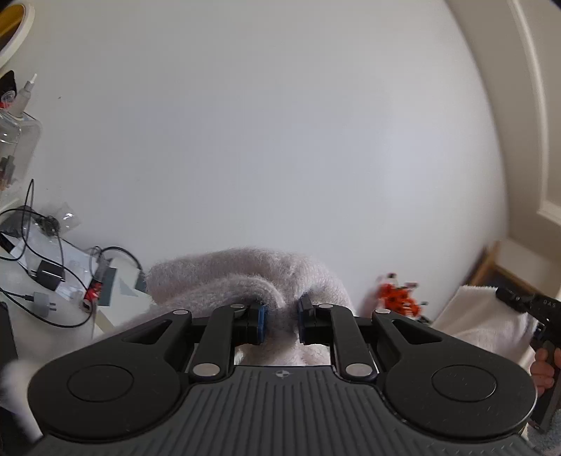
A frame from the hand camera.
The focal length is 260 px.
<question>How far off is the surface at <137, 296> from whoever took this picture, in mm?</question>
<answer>550mm</answer>
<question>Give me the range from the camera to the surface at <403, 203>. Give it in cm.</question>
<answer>100.2cm</answer>
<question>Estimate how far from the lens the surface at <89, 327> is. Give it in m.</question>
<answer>0.347m</answer>
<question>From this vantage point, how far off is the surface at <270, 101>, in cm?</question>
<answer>62.7cm</answer>
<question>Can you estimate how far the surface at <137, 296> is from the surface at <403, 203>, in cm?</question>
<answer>100.1cm</answer>
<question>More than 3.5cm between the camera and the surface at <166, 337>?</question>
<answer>yep</answer>
